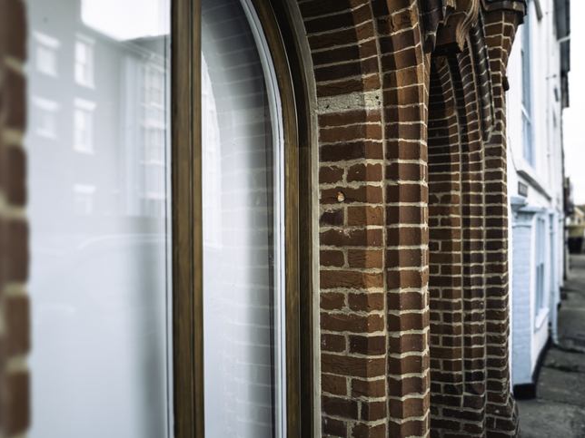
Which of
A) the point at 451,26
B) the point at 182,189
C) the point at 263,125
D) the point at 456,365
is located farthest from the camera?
the point at 456,365

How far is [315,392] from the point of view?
90.6 inches

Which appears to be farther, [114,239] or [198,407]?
[198,407]

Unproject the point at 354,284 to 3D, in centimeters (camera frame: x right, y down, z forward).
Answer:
(31, 32, 222)

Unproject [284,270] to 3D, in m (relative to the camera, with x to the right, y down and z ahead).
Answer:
(-0.04, 0.26, 2.22)

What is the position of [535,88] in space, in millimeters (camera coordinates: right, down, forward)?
(4109, -2213, 7649)

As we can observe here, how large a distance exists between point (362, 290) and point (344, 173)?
1.92ft

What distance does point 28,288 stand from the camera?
1.00 metres

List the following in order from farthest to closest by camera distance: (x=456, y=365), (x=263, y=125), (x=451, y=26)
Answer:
(x=456, y=365) → (x=451, y=26) → (x=263, y=125)

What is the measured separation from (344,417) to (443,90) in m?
2.61

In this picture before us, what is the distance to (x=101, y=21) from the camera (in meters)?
1.23

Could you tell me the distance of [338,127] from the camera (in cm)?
226

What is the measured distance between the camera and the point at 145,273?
4.48ft

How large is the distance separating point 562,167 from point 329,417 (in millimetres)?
20019

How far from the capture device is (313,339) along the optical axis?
229 centimetres

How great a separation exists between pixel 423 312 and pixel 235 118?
1341mm

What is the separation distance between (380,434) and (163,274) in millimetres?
1447

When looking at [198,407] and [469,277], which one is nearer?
[198,407]

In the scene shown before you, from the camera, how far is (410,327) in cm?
228

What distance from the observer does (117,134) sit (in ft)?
4.19

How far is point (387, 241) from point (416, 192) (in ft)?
0.95

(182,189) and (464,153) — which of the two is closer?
(182,189)

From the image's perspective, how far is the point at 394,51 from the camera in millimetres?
2210
